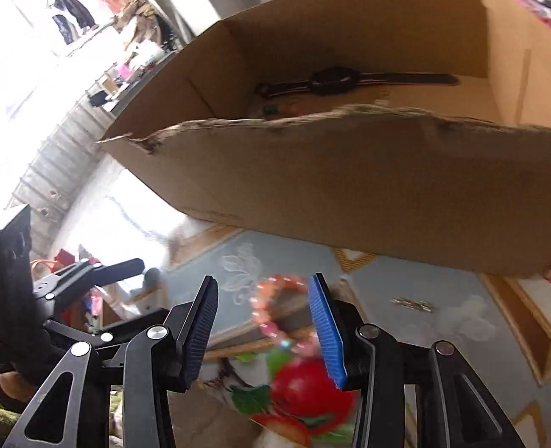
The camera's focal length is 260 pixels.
What depth would a depth sensor at the camera report for point (132, 271), in metres?
0.243
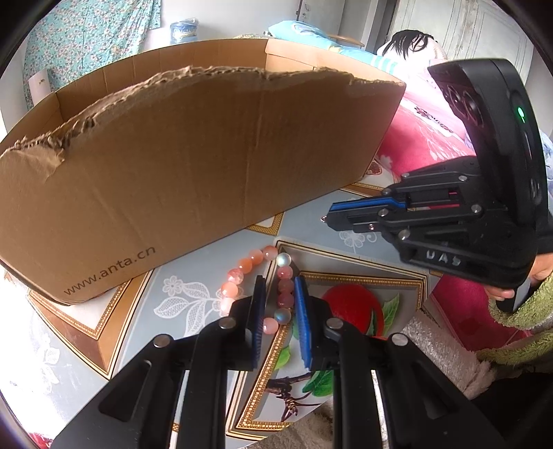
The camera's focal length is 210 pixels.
What depth would a depth sensor at the camera report for point (346, 161), in metres?
0.156
